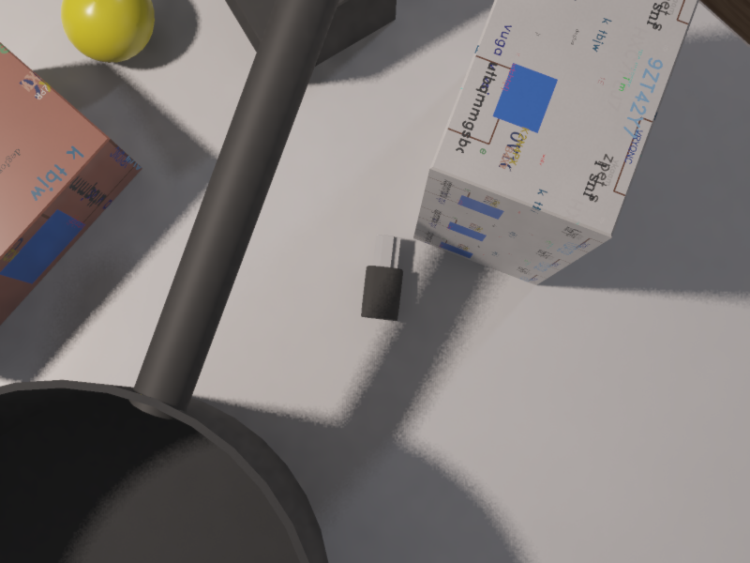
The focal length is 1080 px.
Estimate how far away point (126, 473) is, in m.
0.51
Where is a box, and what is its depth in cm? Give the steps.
Pixel: (549, 130)
Edge pixels: (462, 85), (642, 152)
Size in the image = √((642 − 462)² + (152 − 85)²) = 192 px
Physical size ≈ 6.2 cm
Depth = focal length × physical size ÷ size in the image = 1080 × 6.2 ÷ 192 = 34.9 cm
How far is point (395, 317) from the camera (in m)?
0.50
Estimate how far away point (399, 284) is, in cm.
50.6
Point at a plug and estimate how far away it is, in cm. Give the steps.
Pixel: (382, 281)
Edge pixels: (379, 318), (388, 236)
Size in the image = √((388 − 379)² + (318 − 236)²) = 82 px
Physical size ≈ 3.9 cm
Depth = focal length × physical size ÷ size in the image = 1080 × 3.9 ÷ 82 = 51.4 cm
